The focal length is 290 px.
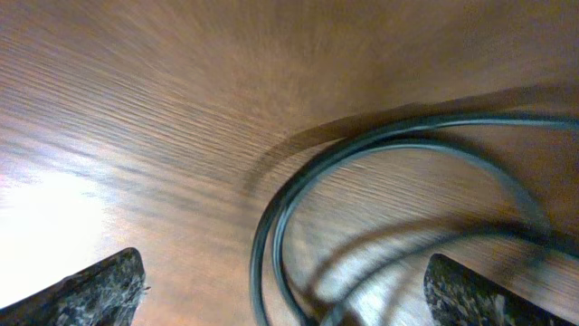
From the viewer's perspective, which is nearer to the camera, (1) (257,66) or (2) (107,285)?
(2) (107,285)

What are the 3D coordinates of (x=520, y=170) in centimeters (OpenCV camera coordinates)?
(10.5, 0.3, 13.3)

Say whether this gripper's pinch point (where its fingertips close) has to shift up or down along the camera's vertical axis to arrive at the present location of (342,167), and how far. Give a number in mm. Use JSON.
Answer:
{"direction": "up", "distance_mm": 32}

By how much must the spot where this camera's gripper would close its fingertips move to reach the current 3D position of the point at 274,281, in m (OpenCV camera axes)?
(-0.008, 0.029, 0.063)

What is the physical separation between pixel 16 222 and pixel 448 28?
23.2cm

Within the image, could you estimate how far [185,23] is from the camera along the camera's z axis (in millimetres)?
124

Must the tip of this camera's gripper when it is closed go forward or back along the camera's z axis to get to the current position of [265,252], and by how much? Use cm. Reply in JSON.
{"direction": "forward", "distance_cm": 5.8}

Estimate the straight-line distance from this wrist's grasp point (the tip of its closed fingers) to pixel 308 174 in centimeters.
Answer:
5.3

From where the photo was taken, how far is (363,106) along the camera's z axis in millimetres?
129

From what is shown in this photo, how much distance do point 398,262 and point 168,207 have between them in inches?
4.74

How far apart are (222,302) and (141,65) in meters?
0.129

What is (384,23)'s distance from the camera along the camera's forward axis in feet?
0.391

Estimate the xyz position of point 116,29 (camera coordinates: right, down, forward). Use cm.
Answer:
(-7.6, -5.8, 12.6)

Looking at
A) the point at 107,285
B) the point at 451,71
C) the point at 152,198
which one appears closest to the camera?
the point at 107,285

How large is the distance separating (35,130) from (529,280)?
0.258 metres

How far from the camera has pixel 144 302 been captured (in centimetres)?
16.7

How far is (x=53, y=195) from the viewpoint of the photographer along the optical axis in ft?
0.495

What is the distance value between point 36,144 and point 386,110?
16.9 centimetres

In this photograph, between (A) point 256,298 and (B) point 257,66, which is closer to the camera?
(B) point 257,66

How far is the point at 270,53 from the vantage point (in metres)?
0.125

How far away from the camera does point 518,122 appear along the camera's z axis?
0.413ft

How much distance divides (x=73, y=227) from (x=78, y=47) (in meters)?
0.092

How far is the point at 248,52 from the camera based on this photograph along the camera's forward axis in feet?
0.412

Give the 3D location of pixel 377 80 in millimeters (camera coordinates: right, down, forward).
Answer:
(37, -36, 126)

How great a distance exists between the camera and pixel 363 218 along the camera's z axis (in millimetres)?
144

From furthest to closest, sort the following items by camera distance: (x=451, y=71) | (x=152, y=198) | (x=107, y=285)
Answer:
(x=152, y=198) → (x=451, y=71) → (x=107, y=285)
